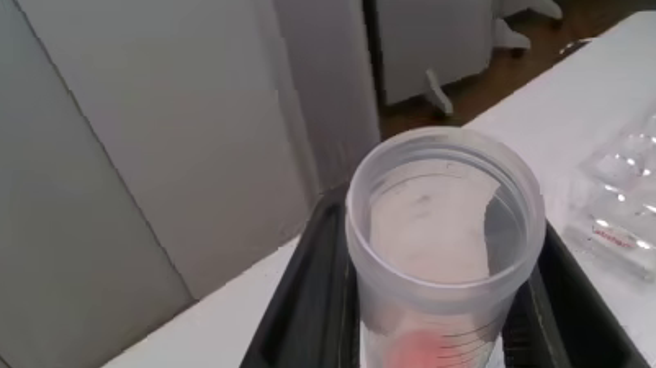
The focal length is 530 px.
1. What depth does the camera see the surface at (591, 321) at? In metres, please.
0.081 m
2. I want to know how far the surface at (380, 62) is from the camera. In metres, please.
1.721 m
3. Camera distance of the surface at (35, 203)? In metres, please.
1.059 m
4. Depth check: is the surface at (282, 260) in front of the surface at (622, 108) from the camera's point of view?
Yes
